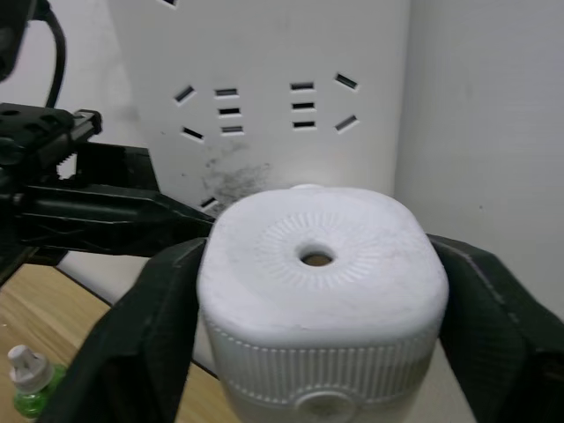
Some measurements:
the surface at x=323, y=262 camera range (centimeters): 9
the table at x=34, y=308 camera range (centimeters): 41
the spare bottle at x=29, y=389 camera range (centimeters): 29
